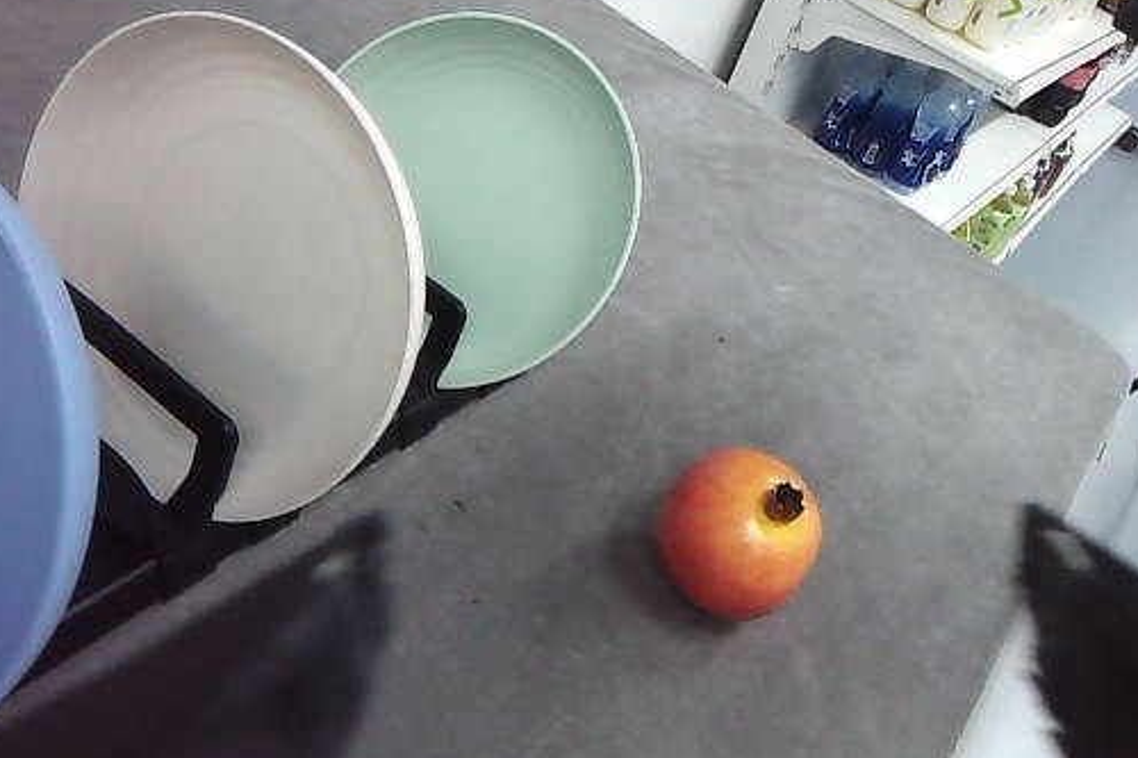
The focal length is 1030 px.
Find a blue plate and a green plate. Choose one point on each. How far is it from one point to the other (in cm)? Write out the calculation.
Blue plate: at (21, 385), depth ≈ 29.0 cm
Green plate: at (506, 128), depth ≈ 56.9 cm
Gap in the image plane ≈ 14.2 cm
Depth gap = 56.9 − 29.0 = 27.9 cm
Straight-line distance = √(gap in the image plane² + depth gap²) = √(14.2² + 27.9²) = 31.3 cm
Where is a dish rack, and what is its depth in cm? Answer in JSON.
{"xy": [153, 549], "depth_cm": 40.8}
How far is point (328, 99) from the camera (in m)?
0.396
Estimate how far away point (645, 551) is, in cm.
53.2
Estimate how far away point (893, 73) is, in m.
1.857
